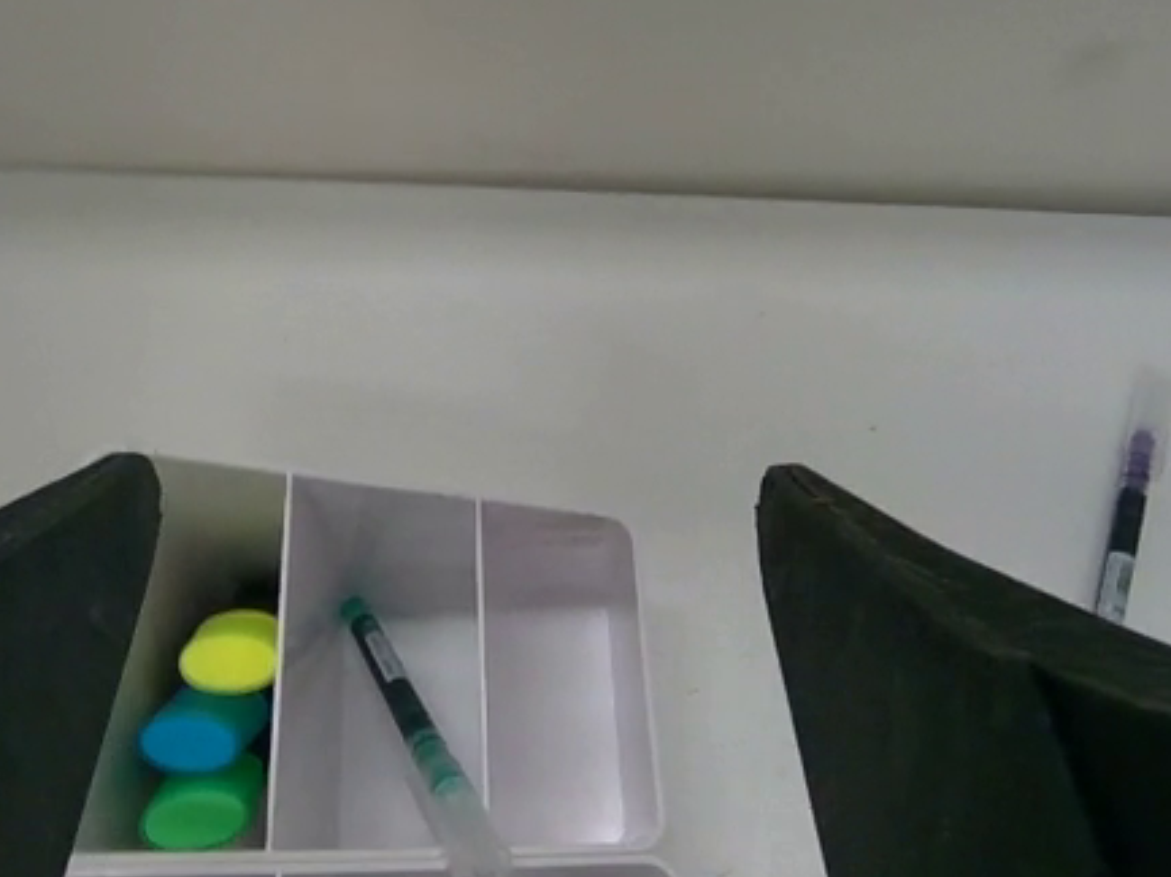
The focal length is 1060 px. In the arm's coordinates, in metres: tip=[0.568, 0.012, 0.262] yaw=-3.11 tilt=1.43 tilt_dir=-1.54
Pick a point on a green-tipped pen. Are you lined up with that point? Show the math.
Green-tipped pen: at (417, 734)
Where the gripper would land if lowered straight down: (458, 778)
Offset right in the picture ≈ -0.011 m
Offset up in the picture ≈ -0.001 m
Picture right, in the arm's axes = (cos(yaw), sin(yaw)) = (cos(-3.11), sin(-3.11)) = (-1.000, -0.032)
Picture up, in the arm's axes = (-sin(yaw), cos(yaw)) = (0.032, -1.000)
Move = offset right · picture right + offset up · picture up = -0.011 · (-1.000, -0.032) + (-0.001) · (0.032, -1.000) = (0.011, 0.001) m
Target = tip + move = (0.568, 0.012) + (0.011, 0.001) = (0.579, 0.013) m
Length of the move = √(0.011² + 0.001²) = 0.011 m
Lined up (within 0.02 m)? 0.011 < 0.02, so yes
